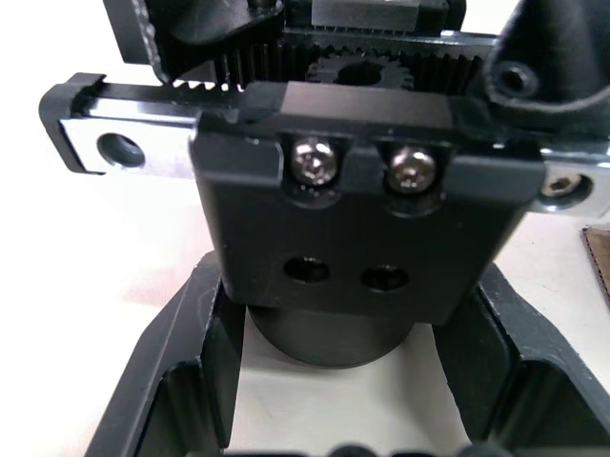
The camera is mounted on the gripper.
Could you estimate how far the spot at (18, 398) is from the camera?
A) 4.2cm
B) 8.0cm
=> B
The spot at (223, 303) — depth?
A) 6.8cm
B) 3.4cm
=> A
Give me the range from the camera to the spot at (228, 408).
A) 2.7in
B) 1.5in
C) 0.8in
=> A
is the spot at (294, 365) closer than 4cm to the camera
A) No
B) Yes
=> A
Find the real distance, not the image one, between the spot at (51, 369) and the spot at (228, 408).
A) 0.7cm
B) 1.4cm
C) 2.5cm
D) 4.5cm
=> D
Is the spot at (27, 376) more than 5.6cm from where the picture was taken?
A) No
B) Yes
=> B
